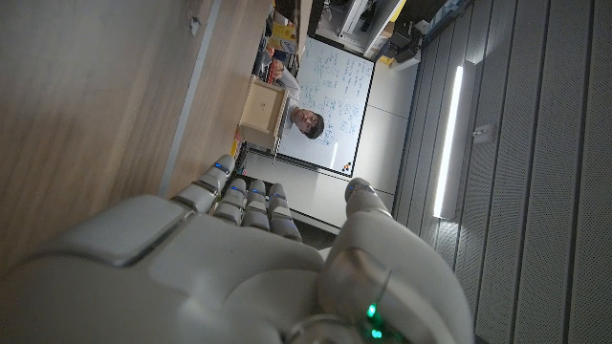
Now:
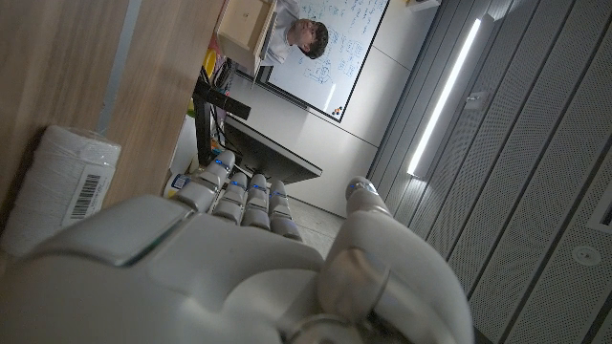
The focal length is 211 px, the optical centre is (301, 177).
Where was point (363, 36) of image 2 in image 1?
[358, 99]
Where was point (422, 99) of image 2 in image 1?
[427, 142]
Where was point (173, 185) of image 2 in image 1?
hidden
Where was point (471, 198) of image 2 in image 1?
[516, 234]
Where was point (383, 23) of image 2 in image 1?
[373, 85]
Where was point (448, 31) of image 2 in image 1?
[434, 80]
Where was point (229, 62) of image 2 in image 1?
[245, 144]
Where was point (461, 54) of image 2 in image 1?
[454, 97]
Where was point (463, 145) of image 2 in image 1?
[485, 179]
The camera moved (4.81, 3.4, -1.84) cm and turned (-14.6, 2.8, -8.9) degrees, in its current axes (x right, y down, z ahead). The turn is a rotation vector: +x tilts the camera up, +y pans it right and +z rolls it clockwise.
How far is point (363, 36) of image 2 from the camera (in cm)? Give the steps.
Match in image 1: (358, 99)
Lens distortion: small, but non-square pixels can throw off triangulation
Estimated depth ~ 194.7 cm
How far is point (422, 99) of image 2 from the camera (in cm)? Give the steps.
Match in image 1: (427, 142)
Lens distortion: small, but non-square pixels can throw off triangulation
Estimated depth ~ 207.5 cm
